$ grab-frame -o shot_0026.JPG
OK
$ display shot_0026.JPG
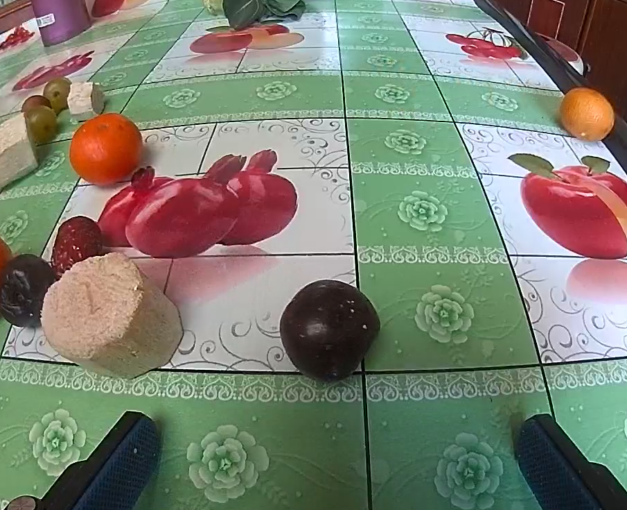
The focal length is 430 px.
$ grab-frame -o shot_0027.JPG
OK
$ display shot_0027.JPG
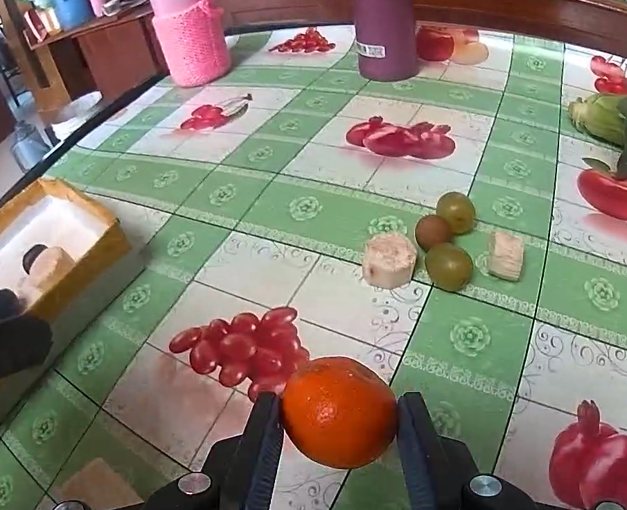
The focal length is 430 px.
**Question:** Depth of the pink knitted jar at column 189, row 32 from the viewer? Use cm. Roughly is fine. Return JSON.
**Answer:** {"value_cm": 43}

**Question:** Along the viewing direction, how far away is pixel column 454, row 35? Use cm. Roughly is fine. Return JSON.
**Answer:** {"value_cm": 43}

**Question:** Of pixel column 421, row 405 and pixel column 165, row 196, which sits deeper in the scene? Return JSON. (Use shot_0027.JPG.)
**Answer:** {"value": "pixel column 165, row 196"}

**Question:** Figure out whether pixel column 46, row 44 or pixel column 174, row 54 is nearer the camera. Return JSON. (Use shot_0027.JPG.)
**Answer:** {"value": "pixel column 174, row 54"}

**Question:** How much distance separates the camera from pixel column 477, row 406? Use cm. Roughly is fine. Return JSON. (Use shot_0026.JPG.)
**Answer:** {"value_cm": 11}

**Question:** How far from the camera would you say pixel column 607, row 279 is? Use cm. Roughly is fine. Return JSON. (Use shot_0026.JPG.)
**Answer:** {"value_cm": 14}

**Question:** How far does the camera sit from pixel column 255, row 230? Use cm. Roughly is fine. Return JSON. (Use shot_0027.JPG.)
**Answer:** {"value_cm": 28}

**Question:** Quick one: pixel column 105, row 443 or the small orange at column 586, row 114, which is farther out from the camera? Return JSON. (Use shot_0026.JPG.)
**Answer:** {"value": "small orange at column 586, row 114"}

